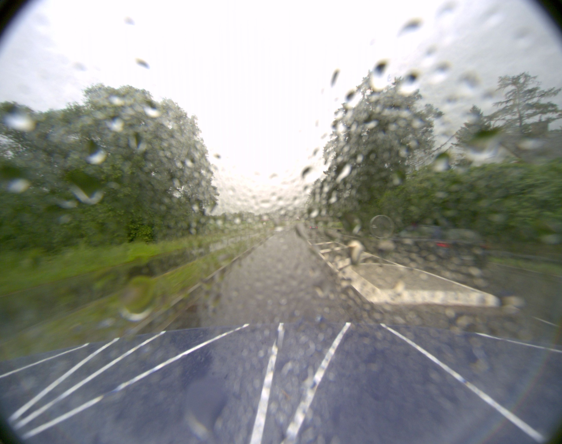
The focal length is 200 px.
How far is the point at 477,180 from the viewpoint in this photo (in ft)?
32.9

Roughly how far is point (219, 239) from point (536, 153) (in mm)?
26139

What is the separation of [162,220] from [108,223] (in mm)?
4975

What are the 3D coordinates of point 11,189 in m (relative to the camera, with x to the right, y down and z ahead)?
(-26.82, -3.48, 19.58)

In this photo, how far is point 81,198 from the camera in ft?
62.3

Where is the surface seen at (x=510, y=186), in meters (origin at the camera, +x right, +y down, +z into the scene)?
(10.54, -1.73, 9.10)

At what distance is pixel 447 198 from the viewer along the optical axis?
11.2 metres

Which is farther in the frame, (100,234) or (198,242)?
(100,234)

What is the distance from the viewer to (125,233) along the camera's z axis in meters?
19.0

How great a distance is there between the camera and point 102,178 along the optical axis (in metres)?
17.5

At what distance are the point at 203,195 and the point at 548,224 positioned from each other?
30054 millimetres

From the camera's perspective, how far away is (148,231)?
65.0 feet

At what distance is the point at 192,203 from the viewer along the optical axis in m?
25.6

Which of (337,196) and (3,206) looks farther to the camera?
(337,196)

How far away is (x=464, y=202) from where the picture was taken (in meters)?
10.9

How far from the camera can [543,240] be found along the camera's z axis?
874 centimetres

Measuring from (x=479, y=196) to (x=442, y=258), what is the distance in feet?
22.2

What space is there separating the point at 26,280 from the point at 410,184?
21864 millimetres

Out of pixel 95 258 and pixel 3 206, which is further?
pixel 3 206

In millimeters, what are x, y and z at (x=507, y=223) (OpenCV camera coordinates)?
(10136, -25, 8887)

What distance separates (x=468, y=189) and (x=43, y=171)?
3926 centimetres

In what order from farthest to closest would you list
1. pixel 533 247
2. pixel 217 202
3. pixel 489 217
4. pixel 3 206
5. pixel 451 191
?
pixel 217 202, pixel 3 206, pixel 451 191, pixel 489 217, pixel 533 247

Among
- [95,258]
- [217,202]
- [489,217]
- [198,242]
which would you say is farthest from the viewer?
[217,202]
